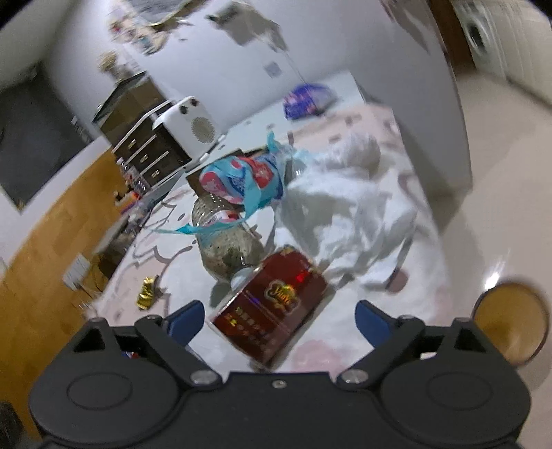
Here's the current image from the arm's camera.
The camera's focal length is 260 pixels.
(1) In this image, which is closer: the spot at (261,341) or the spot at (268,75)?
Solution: The spot at (261,341).
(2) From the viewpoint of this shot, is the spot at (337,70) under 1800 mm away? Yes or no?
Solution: Yes.
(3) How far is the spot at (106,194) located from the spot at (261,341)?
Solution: Approx. 1385 mm.
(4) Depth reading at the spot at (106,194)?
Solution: Approx. 1148 mm.
